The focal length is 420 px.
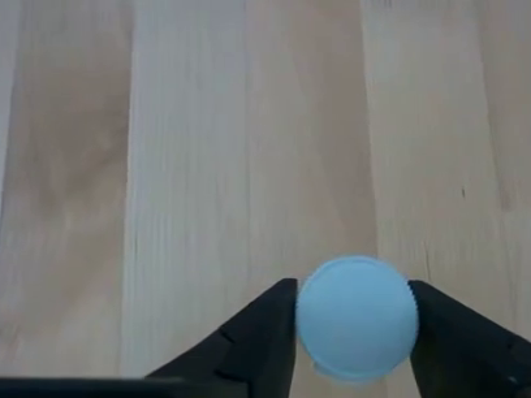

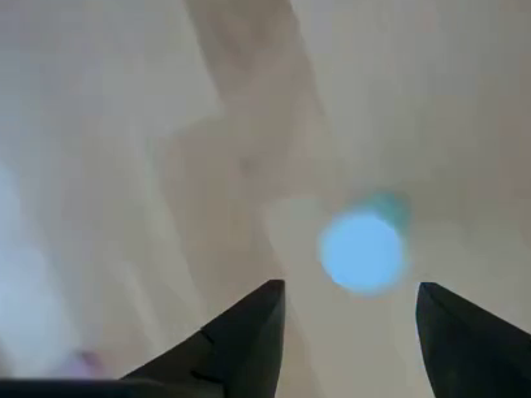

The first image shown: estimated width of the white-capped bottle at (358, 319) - 2.6 centimeters
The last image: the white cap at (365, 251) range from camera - 13.3 centimeters
